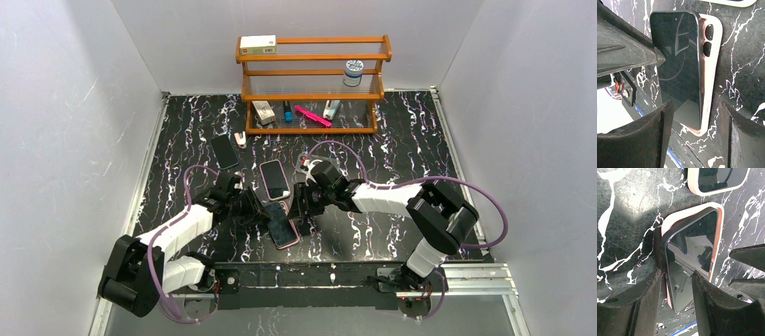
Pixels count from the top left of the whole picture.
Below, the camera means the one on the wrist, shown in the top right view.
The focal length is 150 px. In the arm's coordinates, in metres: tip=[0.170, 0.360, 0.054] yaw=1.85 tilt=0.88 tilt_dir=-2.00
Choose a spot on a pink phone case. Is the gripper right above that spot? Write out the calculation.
Pink phone case: pixel (711, 66)
Where the gripper would land: (718, 92)
Error right in the image: about -0.005 m
Error up in the image: about 0.031 m
Image right, in the arm's axes = (cos(yaw), sin(yaw)) = (cos(1.85), sin(1.85)) = (-0.276, 0.961)
Image up, in the arm's axes = (-sin(yaw), cos(yaw)) = (-0.961, -0.276)
Move = error right * image right + error up * image up = -0.005 * (-0.276, 0.961) + 0.031 * (-0.961, -0.276) = (-0.028, -0.013) m
New position = tip + move = (0.170, 0.360) + (-0.028, -0.013) = (0.142, 0.347) m
Length of the move = sqrt((-0.028)^2 + (-0.013)^2) = 0.031 m
Lined up (within 0.02 m)? 0.031 >= 0.02, so no
